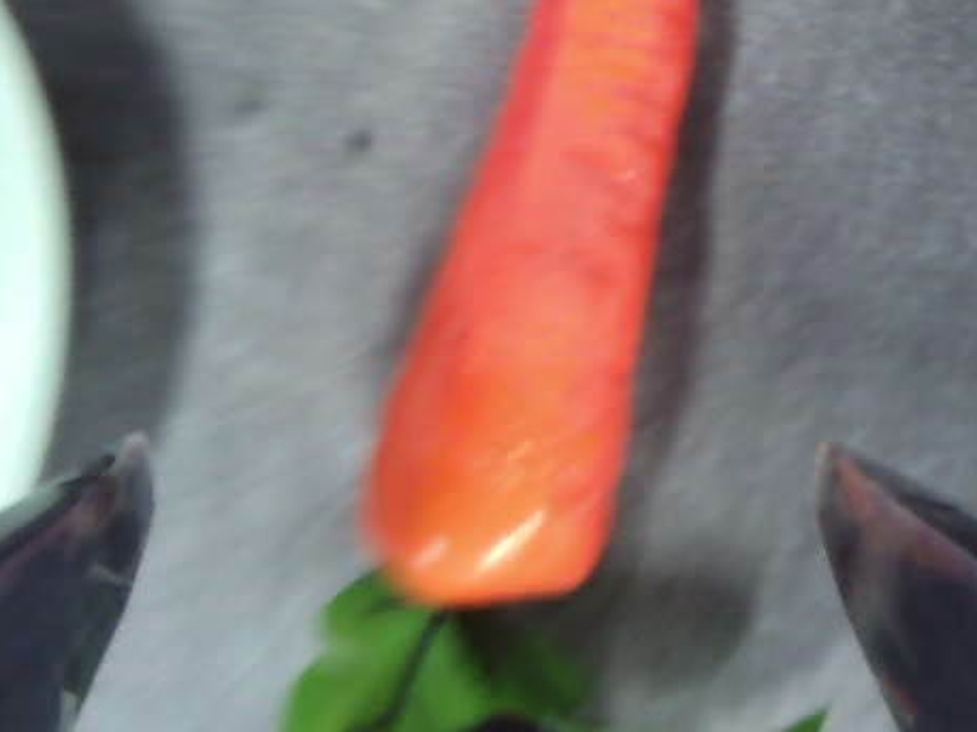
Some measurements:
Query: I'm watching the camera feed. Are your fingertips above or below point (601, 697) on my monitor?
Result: above
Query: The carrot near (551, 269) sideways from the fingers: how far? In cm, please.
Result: 0.9 centimetres right
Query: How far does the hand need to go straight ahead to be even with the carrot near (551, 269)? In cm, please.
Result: 2.0 centimetres
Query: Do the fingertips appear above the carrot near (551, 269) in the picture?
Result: no
